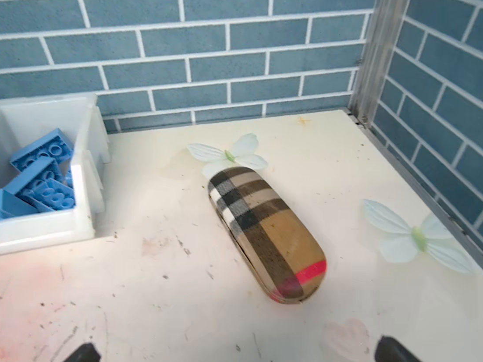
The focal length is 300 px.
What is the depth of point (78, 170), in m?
0.28
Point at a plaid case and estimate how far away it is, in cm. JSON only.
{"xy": [282, 253], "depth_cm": 26.0}
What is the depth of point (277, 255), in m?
0.26
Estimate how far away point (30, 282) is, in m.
0.28
